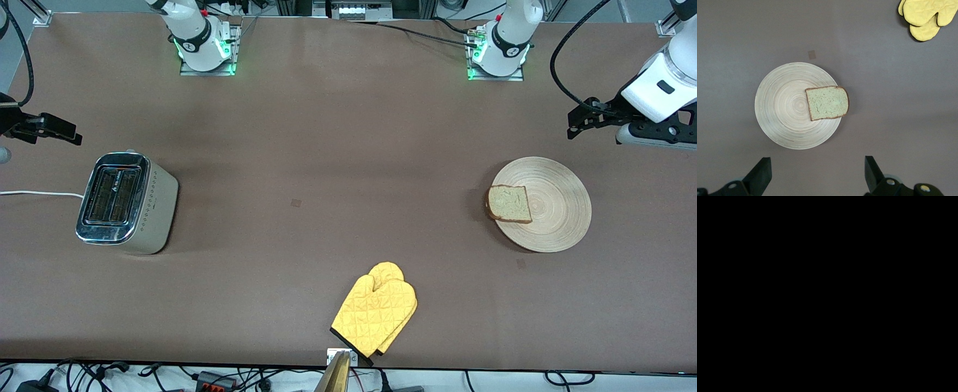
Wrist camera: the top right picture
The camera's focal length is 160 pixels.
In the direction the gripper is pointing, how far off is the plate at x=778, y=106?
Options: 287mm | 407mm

407mm

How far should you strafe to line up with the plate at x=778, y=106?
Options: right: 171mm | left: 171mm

left: 171mm

